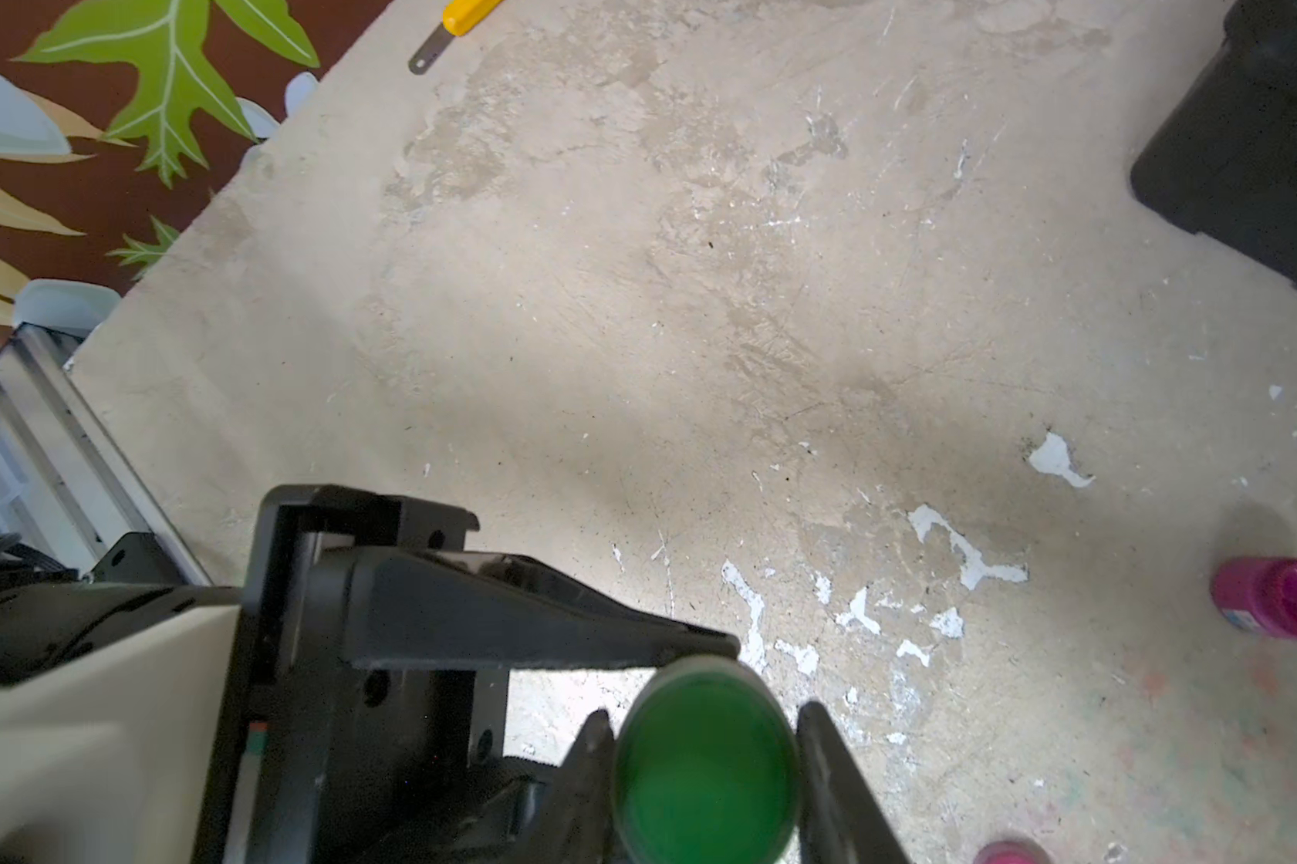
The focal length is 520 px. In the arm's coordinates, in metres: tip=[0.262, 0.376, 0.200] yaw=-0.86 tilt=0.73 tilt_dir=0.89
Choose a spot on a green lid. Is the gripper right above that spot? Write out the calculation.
Green lid: at (708, 758)
Spot straight below the gripper: (701, 737)
Error right in the picture: about 0.003 m
Error up in the picture: about -0.001 m
Picture right, in the arm's axes = (cos(yaw), sin(yaw)) = (cos(-0.86), sin(-0.86)) = (0.652, -0.758)
Picture up, in the arm's axes = (-sin(yaw), cos(yaw)) = (0.758, 0.652)
Move = error right * picture right + error up * picture up = 0.003 * (0.652, -0.758) + (-0.001) * (0.758, 0.652) = (0.001, -0.003) m
Goal = tip + move = (0.262, 0.376) + (0.001, -0.003) = (0.263, 0.373) m
Length of the move = sqrt(0.001^2 + (-0.003)^2) = 0.003 m
Lined up (within 0.02 m)? 0.003 < 0.02, so yes
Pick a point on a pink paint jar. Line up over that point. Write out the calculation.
Pink paint jar: at (1284, 598)
Spot straight below the gripper: (701, 737)
Error right in the picture: about 0.230 m
Error up in the picture: about 0.021 m
Picture right, in the arm's axes = (cos(yaw), sin(yaw)) = (cos(-0.86), sin(-0.86)) = (0.652, -0.758)
Picture up, in the arm's axes = (-sin(yaw), cos(yaw)) = (0.758, 0.652)
Move = error right * picture right + error up * picture up = 0.230 * (0.652, -0.758) + 0.021 * (0.758, 0.652) = (0.166, -0.161) m
Goal = tip + move = (0.262, 0.376) + (0.166, -0.161) = (0.428, 0.215) m
Length of the move = sqrt(0.166^2 + (-0.161)^2) = 0.231 m
Lined up before the move (within 0.02 m)? 0.231 >= 0.02, so no
